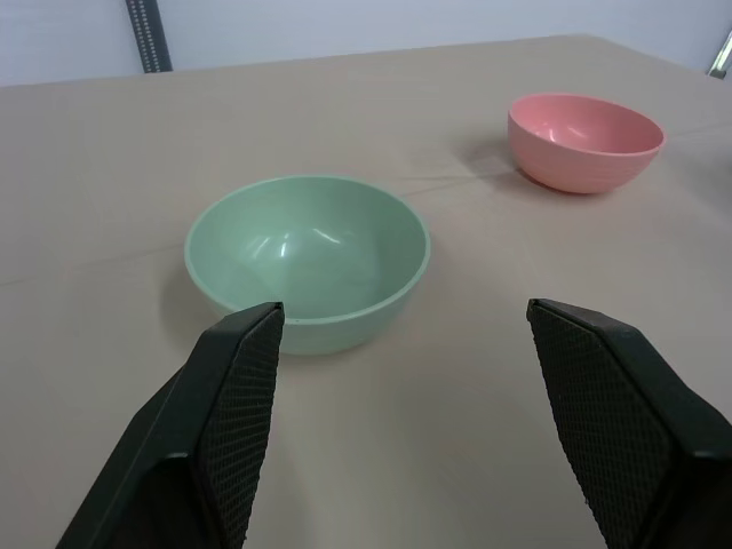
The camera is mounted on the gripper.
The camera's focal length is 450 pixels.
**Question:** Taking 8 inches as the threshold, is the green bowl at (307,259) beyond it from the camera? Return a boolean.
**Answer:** true

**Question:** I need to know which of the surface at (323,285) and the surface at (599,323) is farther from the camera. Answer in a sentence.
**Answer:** The surface at (323,285) is more distant.

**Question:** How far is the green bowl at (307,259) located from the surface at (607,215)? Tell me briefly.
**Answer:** Best guess: 10.0 inches.

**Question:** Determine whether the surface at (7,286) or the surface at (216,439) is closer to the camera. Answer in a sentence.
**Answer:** The surface at (216,439) is closer to the camera.

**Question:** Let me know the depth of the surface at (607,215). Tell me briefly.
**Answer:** Looks like 14.8 inches.

